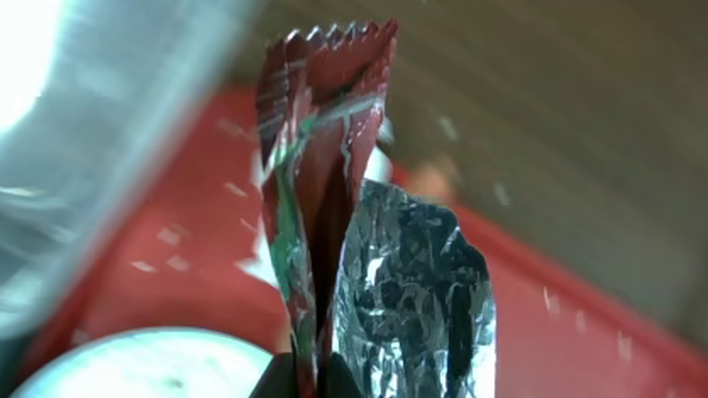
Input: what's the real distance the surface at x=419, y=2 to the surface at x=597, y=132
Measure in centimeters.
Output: 13.6 centimeters
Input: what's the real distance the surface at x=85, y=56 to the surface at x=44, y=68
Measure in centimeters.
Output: 2.0 centimeters
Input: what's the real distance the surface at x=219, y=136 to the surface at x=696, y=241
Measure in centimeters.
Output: 31.0 centimeters
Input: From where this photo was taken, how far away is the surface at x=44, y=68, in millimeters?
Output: 251 millimeters
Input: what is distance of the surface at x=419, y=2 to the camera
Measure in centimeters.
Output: 30.4 centimeters
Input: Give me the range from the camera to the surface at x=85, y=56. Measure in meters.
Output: 0.256 meters
